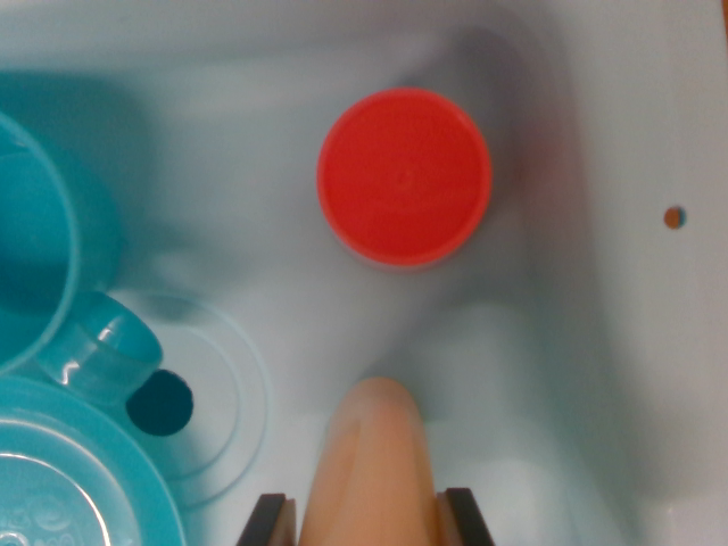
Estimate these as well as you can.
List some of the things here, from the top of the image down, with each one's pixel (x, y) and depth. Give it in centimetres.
- red lid: [404, 175]; 12.0 cm
- teal plastic cup: [60, 230]; 17.6 cm
- teal plastic plate: [69, 476]; 18.1 cm

